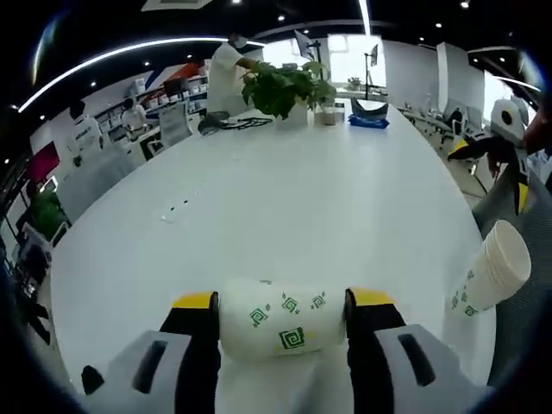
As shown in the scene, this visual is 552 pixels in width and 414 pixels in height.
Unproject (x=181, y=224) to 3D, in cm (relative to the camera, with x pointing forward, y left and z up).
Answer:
(30.6, 18.4, -3.4)

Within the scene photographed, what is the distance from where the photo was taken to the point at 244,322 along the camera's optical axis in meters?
0.089

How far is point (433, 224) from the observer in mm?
223

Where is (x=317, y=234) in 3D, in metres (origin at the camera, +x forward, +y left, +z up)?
(0.252, -0.054, -0.039)

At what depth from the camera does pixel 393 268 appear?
0.186m

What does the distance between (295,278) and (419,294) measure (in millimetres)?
157

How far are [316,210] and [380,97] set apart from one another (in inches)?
135.66

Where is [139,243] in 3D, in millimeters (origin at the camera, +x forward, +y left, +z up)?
(276, 276, -73)

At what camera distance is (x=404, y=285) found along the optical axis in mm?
164

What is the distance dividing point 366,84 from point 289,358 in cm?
323.1

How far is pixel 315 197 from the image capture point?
0.318 m

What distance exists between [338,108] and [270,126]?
32.4 centimetres

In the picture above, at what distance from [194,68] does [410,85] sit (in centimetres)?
636.5

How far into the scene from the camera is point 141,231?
0.996 ft

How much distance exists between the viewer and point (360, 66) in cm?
354.8

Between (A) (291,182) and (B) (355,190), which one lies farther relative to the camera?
(A) (291,182)

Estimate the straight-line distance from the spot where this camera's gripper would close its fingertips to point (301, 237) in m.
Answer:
0.131

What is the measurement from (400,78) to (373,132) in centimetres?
501.5

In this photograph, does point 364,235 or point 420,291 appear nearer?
point 420,291

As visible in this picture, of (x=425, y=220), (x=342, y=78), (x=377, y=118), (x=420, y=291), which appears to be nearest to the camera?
(x=420, y=291)

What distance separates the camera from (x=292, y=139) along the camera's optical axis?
58.5 centimetres

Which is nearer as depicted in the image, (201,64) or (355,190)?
(355,190)

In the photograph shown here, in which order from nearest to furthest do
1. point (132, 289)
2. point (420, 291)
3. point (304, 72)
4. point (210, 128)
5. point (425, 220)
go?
1. point (420, 291)
2. point (132, 289)
3. point (425, 220)
4. point (304, 72)
5. point (210, 128)

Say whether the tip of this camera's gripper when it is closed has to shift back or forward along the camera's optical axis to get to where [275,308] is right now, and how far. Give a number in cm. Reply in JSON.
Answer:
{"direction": "back", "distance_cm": 2.9}

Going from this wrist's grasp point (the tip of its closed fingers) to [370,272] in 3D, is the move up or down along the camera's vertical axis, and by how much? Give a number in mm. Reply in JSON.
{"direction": "down", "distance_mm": 28}

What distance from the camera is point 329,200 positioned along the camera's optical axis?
30.8cm

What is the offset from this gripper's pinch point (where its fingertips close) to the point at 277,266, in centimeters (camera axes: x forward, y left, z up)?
(9.4, 0.0, -2.4)
